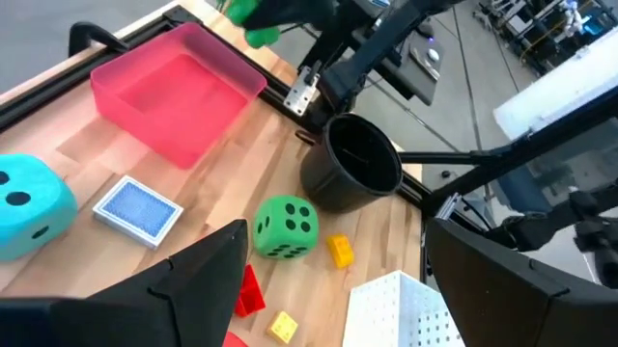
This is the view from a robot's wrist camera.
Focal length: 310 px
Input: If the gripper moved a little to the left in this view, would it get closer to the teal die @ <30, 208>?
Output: Yes
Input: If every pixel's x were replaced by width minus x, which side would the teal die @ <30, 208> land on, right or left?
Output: Right
